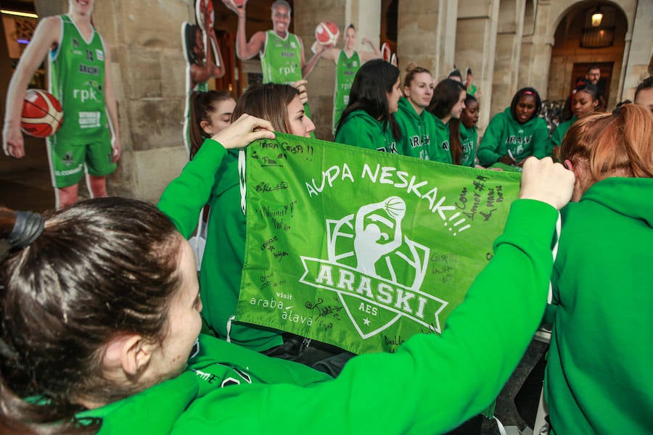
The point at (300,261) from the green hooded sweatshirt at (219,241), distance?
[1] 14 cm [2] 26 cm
2
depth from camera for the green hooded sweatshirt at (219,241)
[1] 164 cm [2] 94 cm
1
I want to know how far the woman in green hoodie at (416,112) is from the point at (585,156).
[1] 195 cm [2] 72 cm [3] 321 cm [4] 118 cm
1
